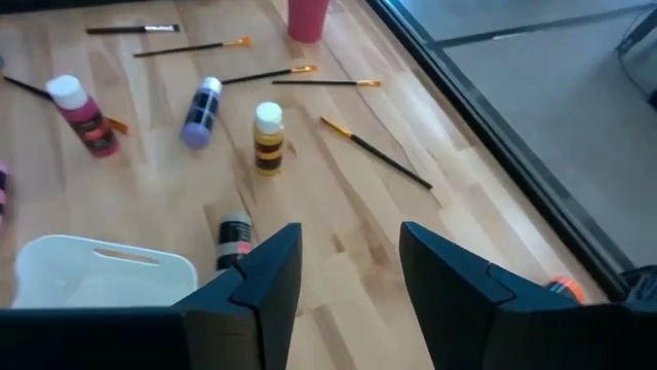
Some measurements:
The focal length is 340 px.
### In this image, is the yellow bottle at (x=268, y=127) narrower than 5 centimetres?
yes

### Along its longest axis, how long is the pink-banded bottle at (x=83, y=116), in cm?
around 9.9 centimetres

### How far does the camera sit from the white bin, in cm?
around 31.2 centimetres

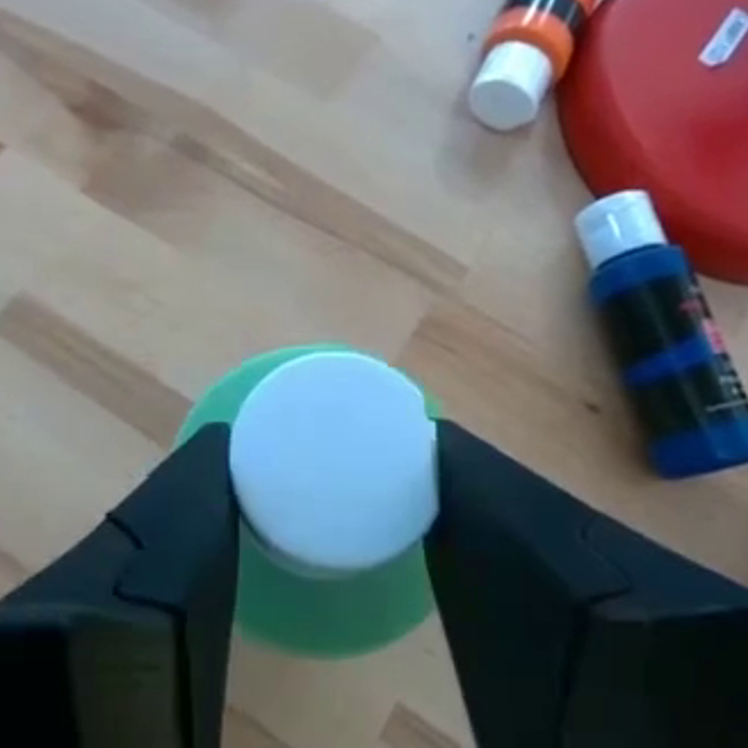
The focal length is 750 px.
### Along its longest axis, how long is the dark blue bottle at (x=667, y=340), in cm?
around 9.9 centimetres

### How far does the camera sit from the dark blue bottle at (x=667, y=340), in cm?
around 24.2 centimetres

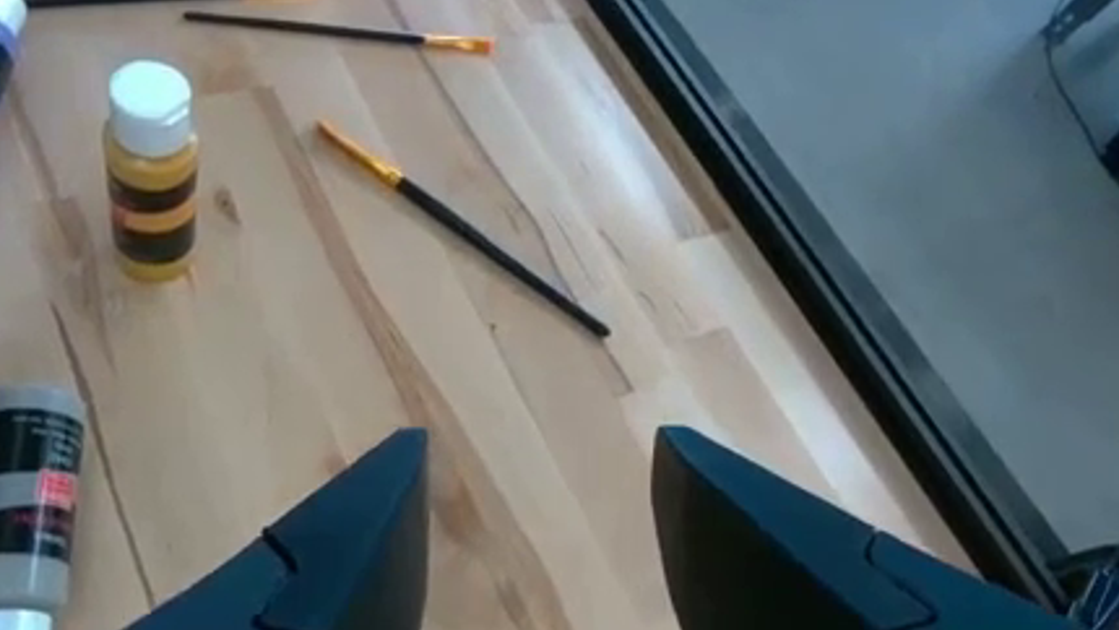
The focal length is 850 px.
### How far does the camera sit from the dark-handled paintbrush at (x=428, y=204), in cm?
around 42.5 centimetres

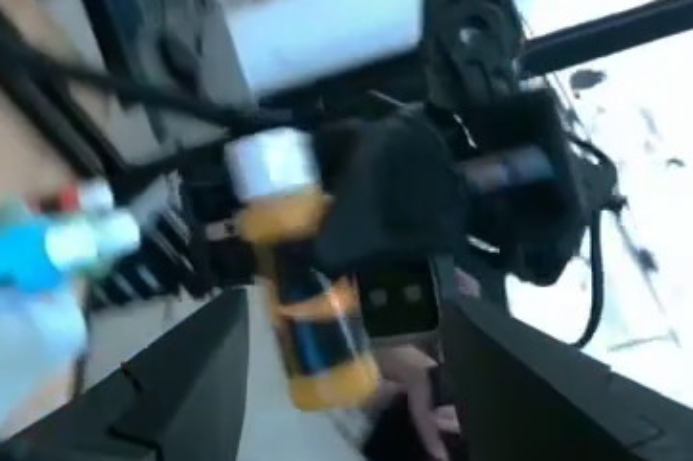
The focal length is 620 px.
### How far does the camera sit from the yellow bottle, in cm?
around 21.2 centimetres

